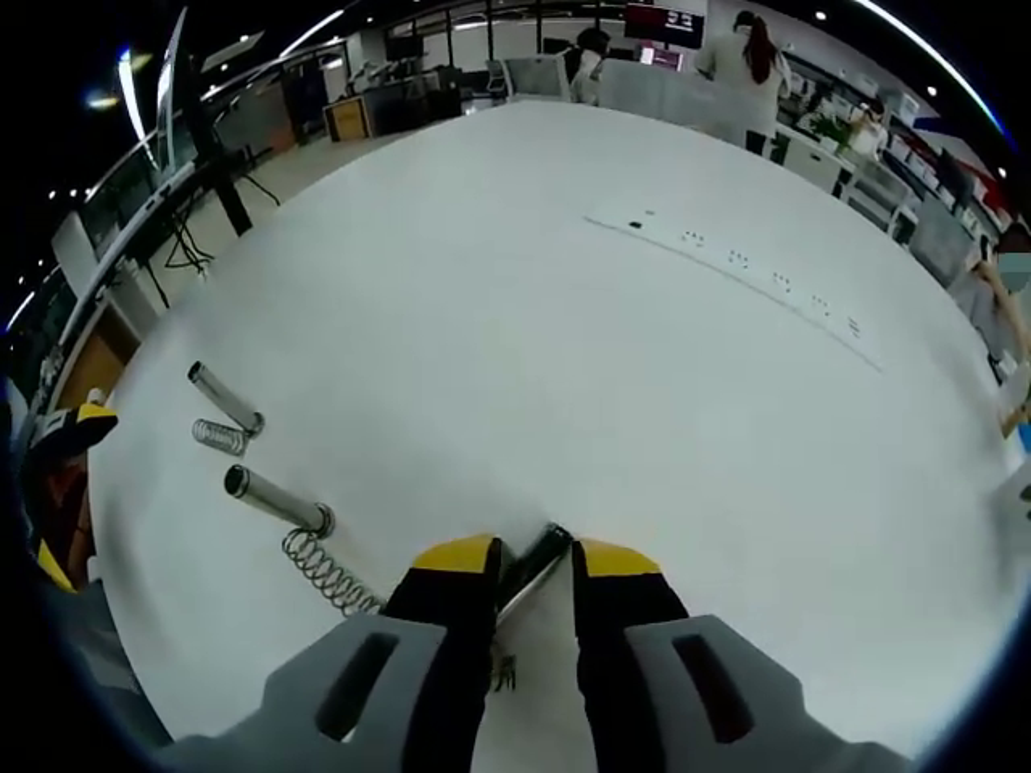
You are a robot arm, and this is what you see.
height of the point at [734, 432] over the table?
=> roughly 0.0 centimetres
